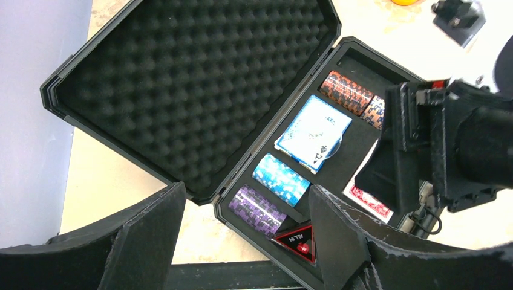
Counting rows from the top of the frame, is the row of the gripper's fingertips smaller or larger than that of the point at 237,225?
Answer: Smaller
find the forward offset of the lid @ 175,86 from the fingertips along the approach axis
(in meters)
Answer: 0.167m
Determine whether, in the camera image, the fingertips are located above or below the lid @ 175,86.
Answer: Below
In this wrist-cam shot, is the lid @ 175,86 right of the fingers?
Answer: No
